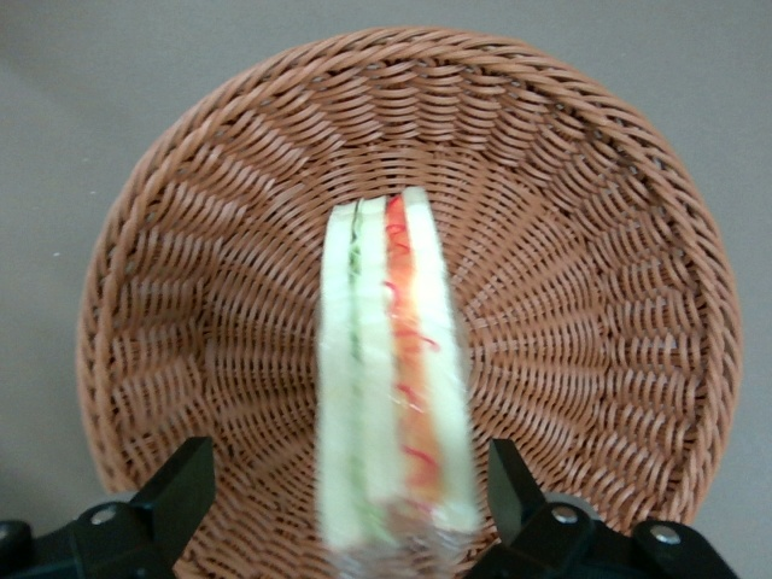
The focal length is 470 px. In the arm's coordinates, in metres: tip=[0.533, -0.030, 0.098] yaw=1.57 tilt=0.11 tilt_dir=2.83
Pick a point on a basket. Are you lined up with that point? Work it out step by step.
Basket: pixel (594, 286)
Going straight down, the gripper lands at: (354, 445)
Error right in the picture ≈ 0.125 m
Error up in the picture ≈ 0.051 m
Picture right, in the arm's axes = (cos(yaw), sin(yaw)) = (cos(1.57), sin(1.57)) = (0.001, 1.000)
Picture up, in the arm's axes = (-sin(yaw), cos(yaw)) = (-1.000, 0.001)
Move = error right * picture right + error up * picture up = 0.125 * (0.001, 1.000) + 0.051 * (-1.000, 0.001) = (-0.051, 0.125) m
Target = tip + move = (0.533, -0.030) + (-0.051, 0.125) = (0.482, 0.095) m
Distance to move = sqrt((-0.051)^2 + 0.125^2) = 0.135 m
Lined up (within 0.02 m)? 0.135 >= 0.02, so no
